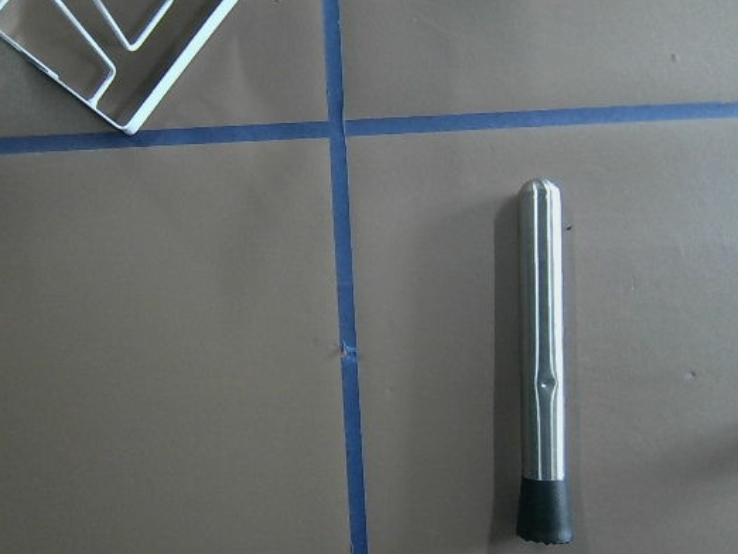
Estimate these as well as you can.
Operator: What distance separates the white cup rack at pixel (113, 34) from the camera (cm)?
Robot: 38.8
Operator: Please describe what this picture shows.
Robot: A silver metal muddler with a black end lies on a brown surface divided by blue tape, with part of a white wire rack visible in the upper left corner.
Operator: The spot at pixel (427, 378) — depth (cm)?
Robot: 39.5
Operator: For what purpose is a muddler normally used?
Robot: Crushing ingredients for drinks
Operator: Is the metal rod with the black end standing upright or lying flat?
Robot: Lying flat
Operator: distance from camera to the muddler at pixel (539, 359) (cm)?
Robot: 38.1
